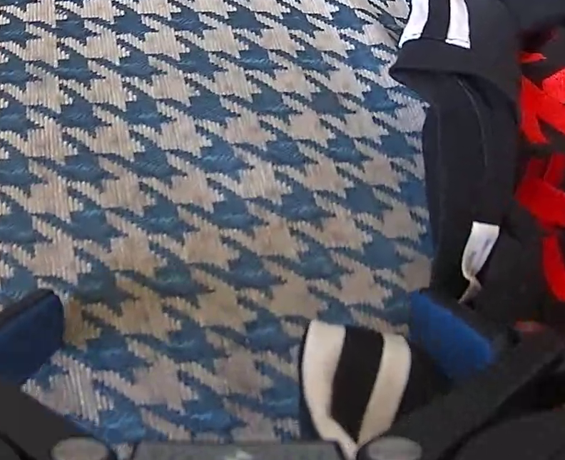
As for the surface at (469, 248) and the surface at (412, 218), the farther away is the surface at (412, 218).
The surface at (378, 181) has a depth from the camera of 20 cm.
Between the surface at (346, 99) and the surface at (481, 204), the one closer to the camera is the surface at (481, 204).
